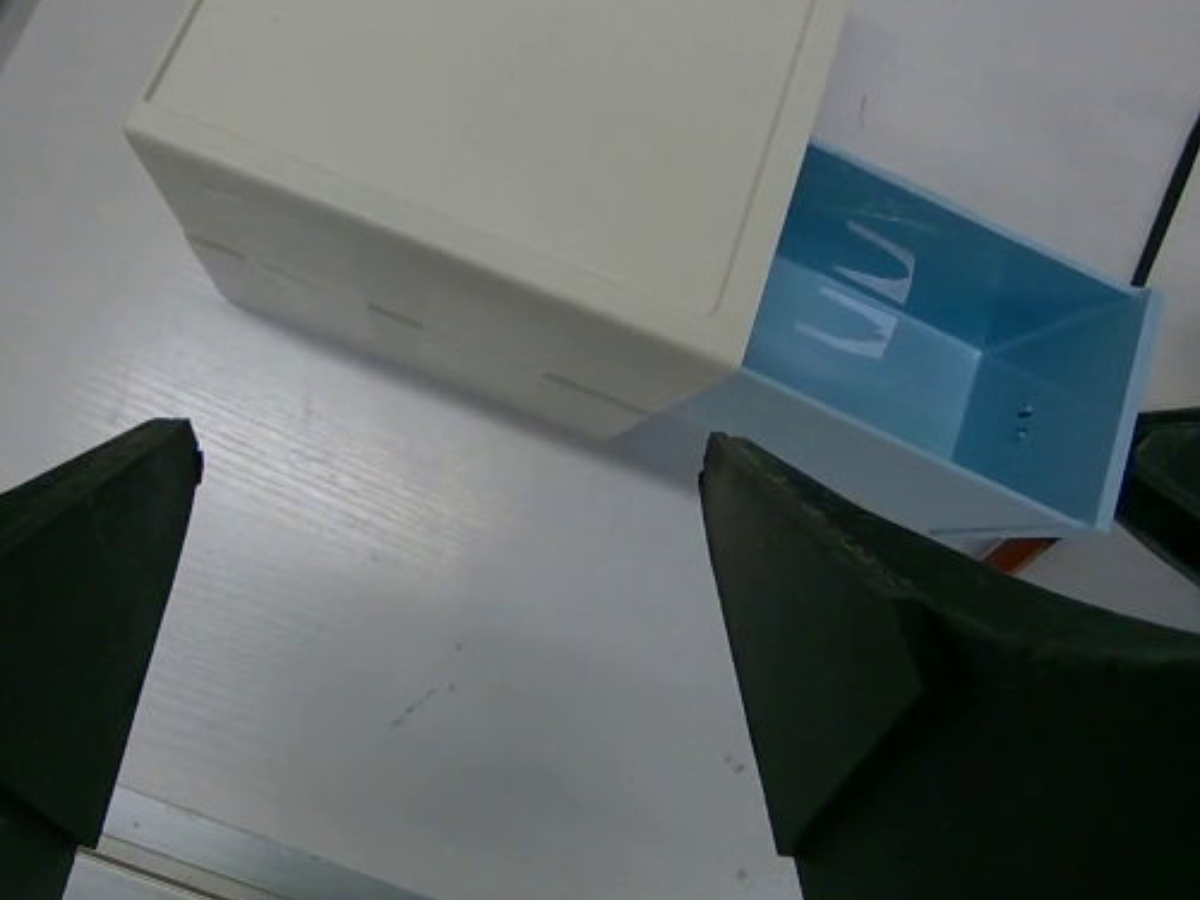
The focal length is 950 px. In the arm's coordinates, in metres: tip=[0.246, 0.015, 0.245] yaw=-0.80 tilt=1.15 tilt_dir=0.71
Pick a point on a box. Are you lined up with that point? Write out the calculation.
Box: pixel (529, 27)
Going straight down, the gripper lands at: (396, 541)
Offset right in the picture ≈ 0.027 m
Offset up in the picture ≈ 0.126 m
Picture right, in the arm's axes = (cos(yaw), sin(yaw)) = (cos(-0.80), sin(-0.80)) = (0.697, -0.717)
Picture up, in the arm's axes = (-sin(yaw), cos(yaw)) = (0.717, 0.697)
Move = offset right × picture right + offset up × picture up = 0.027 × (0.697, -0.717) + 0.126 × (0.717, 0.697) = (0.109, 0.068) m
Target = tip + move = (0.246, 0.015) + (0.109, 0.068) = (0.355, 0.083) m
Length of the move = √(0.109² + 0.068²) = 0.128 m
Lined up (within 0.02 m)? 0.128 ≥ 0.02, so no
